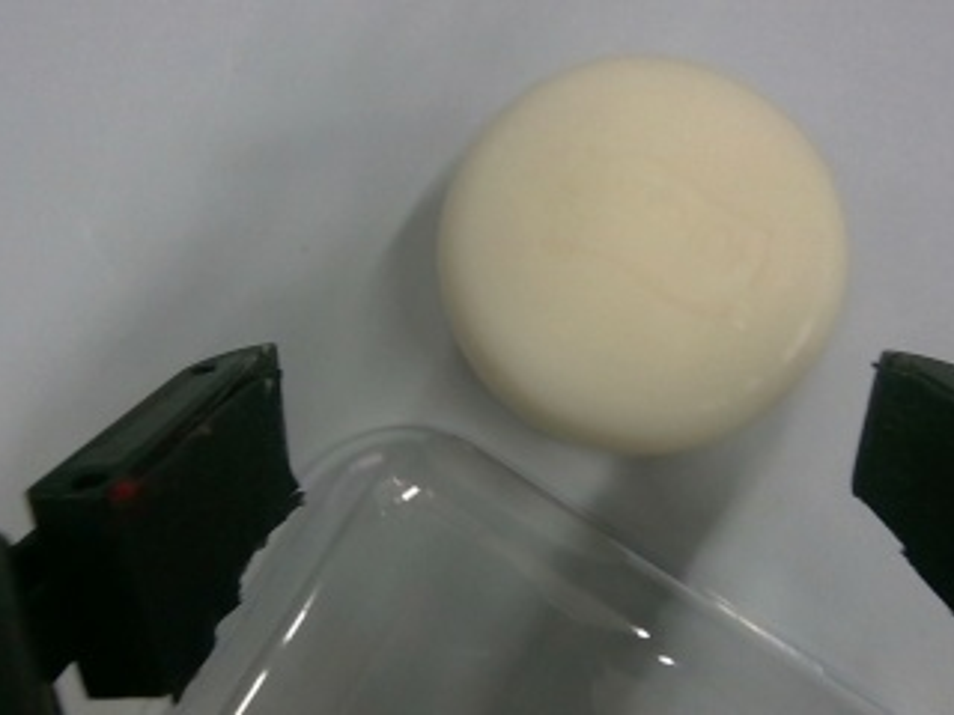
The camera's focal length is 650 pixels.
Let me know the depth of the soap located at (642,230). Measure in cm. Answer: 9.9 centimeters
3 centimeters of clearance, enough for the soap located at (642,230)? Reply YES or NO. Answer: NO
